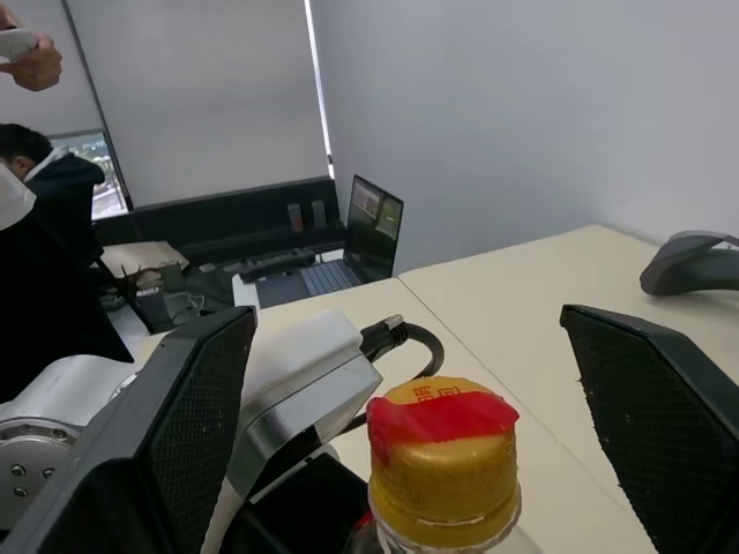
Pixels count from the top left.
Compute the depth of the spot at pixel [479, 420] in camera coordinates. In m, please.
0.093 m, roughly.
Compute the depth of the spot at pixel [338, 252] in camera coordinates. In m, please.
1.095 m, roughly.
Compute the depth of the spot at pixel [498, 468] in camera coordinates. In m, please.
0.088 m, roughly.
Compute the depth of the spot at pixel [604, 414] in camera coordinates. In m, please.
0.087 m, roughly.
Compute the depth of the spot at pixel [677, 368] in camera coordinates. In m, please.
0.068 m, roughly.
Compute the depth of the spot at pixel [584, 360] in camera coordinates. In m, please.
0.094 m, roughly.
